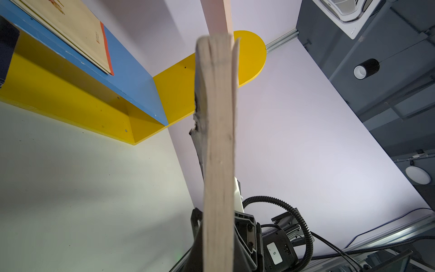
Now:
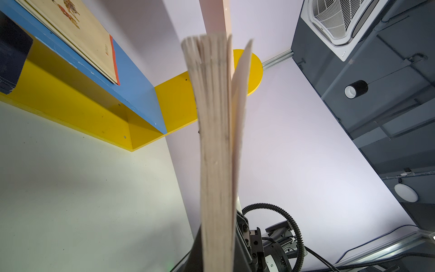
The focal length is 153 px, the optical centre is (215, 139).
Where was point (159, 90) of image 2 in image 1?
[158, 80]
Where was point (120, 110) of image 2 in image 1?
[119, 103]
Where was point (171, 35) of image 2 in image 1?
[168, 23]
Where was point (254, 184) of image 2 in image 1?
[260, 172]
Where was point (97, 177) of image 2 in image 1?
[99, 172]
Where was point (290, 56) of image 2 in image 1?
[295, 36]
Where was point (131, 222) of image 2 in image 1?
[138, 215]
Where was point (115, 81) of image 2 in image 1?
[109, 71]
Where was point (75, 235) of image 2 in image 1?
[80, 231]
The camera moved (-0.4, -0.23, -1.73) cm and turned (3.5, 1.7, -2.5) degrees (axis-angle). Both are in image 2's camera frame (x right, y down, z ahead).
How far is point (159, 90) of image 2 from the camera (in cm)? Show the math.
In image 1: (158, 80)
Lens distortion: small, but non-square pixels can throw off triangulation
Estimated depth ≈ 58.2 cm
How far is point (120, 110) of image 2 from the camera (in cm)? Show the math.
In image 1: (119, 103)
Lens distortion: small
With the camera's turn undone = (119, 103) rotated by (-3.5, -1.7, 2.5) degrees = (115, 108)
Parallax in x = 115 - 120 = -5 px, too small to triangulate
Estimated depth ≈ 54.8 cm
